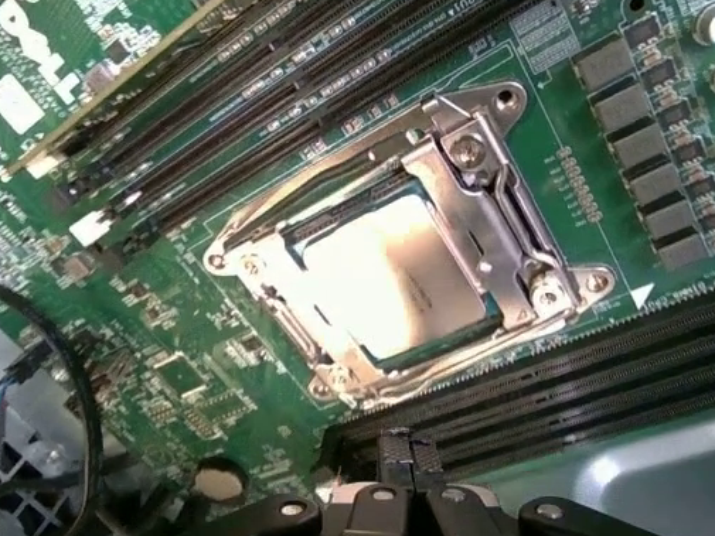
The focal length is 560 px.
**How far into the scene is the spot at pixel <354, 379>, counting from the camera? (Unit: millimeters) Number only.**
176

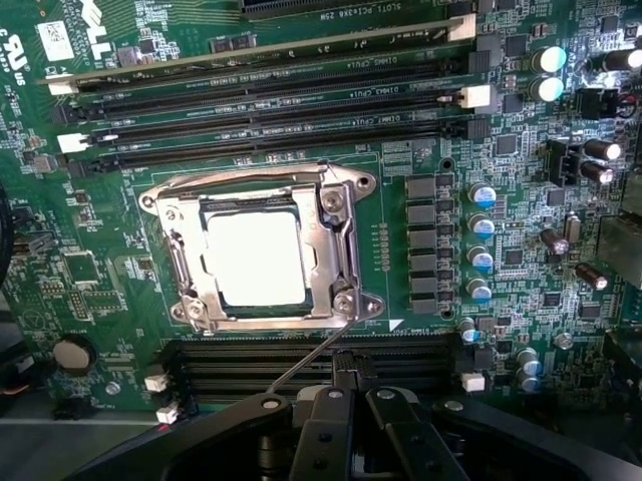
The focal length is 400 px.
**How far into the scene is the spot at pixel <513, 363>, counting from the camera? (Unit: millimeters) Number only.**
179

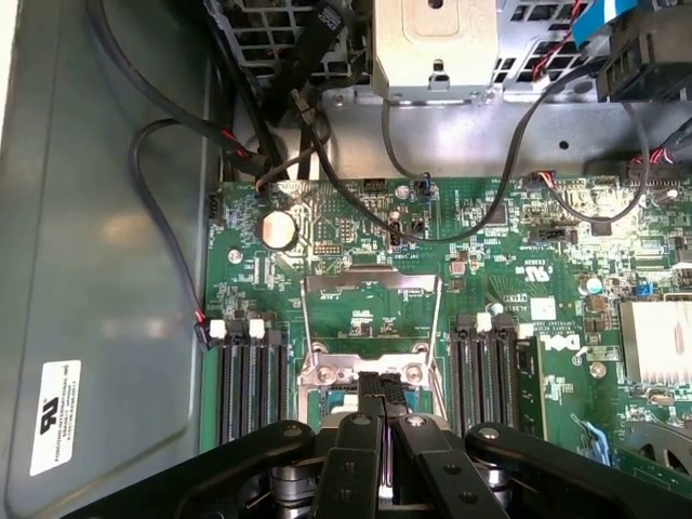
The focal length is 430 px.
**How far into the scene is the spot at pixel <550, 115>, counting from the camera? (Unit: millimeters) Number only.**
260

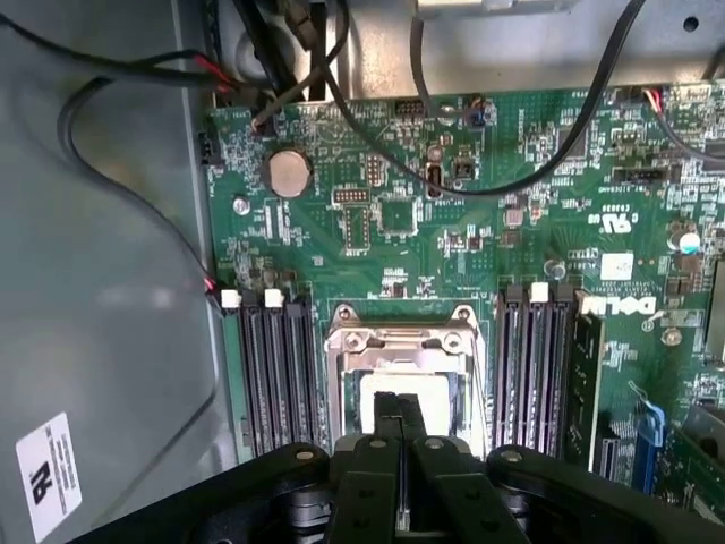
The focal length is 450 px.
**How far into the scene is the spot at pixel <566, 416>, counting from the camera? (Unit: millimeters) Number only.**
206

